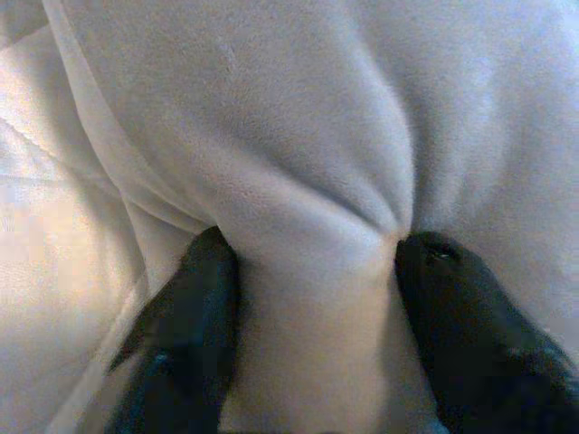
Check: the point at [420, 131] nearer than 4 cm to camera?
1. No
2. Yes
1.
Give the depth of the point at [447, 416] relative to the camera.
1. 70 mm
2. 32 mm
1.
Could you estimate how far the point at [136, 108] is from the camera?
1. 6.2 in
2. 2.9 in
2.
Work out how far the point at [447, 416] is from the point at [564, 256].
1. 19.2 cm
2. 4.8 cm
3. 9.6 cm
2.
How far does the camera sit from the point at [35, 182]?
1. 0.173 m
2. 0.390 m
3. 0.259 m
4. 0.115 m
4.
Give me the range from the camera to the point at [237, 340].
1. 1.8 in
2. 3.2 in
2.
